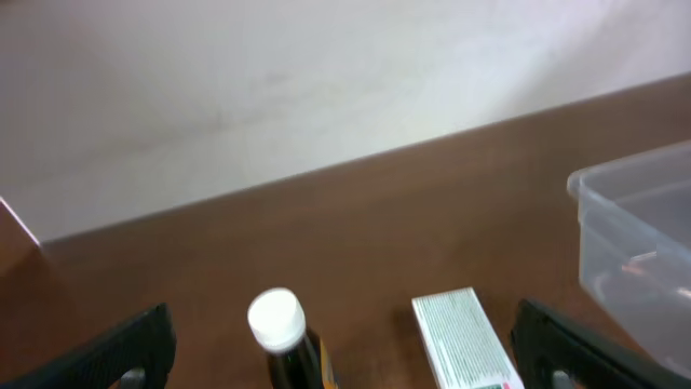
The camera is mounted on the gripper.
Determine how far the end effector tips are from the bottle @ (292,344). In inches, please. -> approx 3.8 inches
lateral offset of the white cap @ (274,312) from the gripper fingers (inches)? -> Roughly 1.4 inches left.
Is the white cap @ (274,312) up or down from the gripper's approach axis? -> It's down.
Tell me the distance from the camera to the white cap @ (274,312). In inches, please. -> Maybe 6.8 inches.
